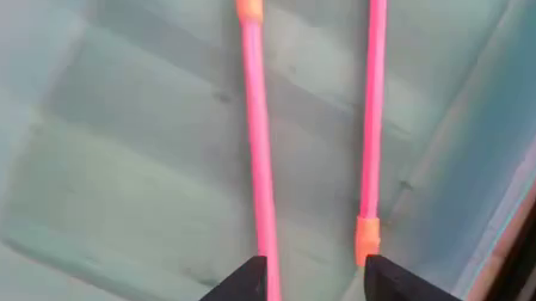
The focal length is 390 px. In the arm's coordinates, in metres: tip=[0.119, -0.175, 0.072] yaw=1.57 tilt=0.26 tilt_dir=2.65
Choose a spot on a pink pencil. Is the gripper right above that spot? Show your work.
Pink pencil: at (265, 220)
Going straight down, the gripper lands at: (282, 220)
Offset right in the picture ≈ -0.009 m
Offset up in the picture ≈ 0.001 m
Picture right, in the arm's axes = (cos(yaw), sin(yaw)) = (cos(1.57), sin(1.57)) = (0.001, 1.000)
Picture up, in the arm's axes = (-sin(yaw), cos(yaw)) = (-1.000, 0.001)
Move = offset right × picture right + offset up × picture up = -0.009 × (0.001, 1.000) + 0.001 × (-1.000, 0.001) = (-0.001, -0.009) m
Target = tip + move = (0.119, -0.175) + (-0.001, -0.009) = (0.118, -0.184) m
Length of the move = √((-0.001)² + (-0.009)²) = 0.009 m
Lined up (within 0.02 m)? 0.009 < 0.02, so yes
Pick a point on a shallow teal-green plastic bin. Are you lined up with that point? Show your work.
Shallow teal-green plastic bin: at (74, 212)
Going straight down, the gripper lands at: (282, 220)
Offset right in the picture ≈ -0.098 m
Offset up in the picture ≈ 0.006 m
Picture right, in the arm's axes = (cos(yaw), sin(yaw)) = (cos(1.57), sin(1.57)) = (0.001, 1.000)
Picture up, in the arm's axes = (-sin(yaw), cos(yaw)) = (-1.000, 0.001)
Move = offset right × picture right + offset up × picture up = -0.098 × (0.001, 1.000) + 0.006 × (-1.000, 0.001) = (-0.006, -0.098) m
Target = tip + move = (0.119, -0.175) + (-0.006, -0.098) = (0.113, -0.273) m
Length of the move = √((-0.006)² + (-0.098)²) = 0.098 m
Lined up (within 0.02 m)? 0.098 ≥ 0.02, so no
